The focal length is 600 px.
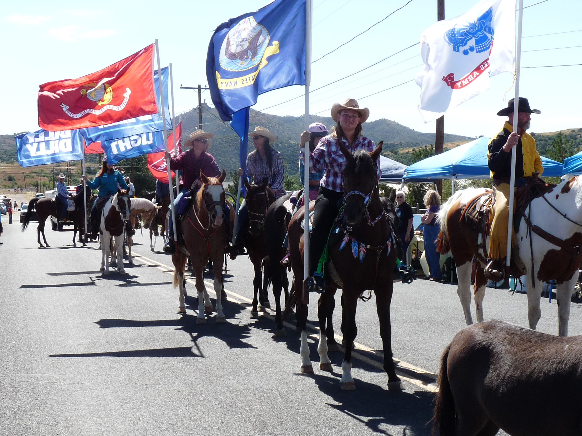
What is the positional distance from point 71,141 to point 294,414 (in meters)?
15.7

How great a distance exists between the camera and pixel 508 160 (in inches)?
292

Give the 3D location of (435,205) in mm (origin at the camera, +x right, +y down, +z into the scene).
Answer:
(3726, -315, 15683)

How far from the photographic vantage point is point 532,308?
672 cm

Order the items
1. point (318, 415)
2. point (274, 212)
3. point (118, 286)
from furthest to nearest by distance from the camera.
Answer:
1. point (118, 286)
2. point (274, 212)
3. point (318, 415)

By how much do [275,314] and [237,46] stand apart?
404 centimetres

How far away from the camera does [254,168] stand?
10218mm

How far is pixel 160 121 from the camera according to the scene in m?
14.4

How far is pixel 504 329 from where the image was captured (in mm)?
3513

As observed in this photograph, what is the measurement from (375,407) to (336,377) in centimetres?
106

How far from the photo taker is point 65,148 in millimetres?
18720

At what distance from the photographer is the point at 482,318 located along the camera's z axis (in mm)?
8396

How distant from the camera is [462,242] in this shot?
8434 mm

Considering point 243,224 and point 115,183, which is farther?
point 115,183

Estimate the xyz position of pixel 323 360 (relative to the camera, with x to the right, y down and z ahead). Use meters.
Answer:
(0.37, 1.64, 6.92)

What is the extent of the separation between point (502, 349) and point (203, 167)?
8.12 meters

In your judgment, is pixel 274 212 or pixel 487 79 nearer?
pixel 487 79

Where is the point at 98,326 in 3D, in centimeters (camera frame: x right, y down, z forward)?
(-298, 167, 922)

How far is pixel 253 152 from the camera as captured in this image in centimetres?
1018

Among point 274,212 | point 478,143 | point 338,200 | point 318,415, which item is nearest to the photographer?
point 318,415

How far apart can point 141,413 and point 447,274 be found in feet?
34.9

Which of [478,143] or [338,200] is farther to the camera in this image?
[478,143]

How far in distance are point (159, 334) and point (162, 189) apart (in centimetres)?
1028
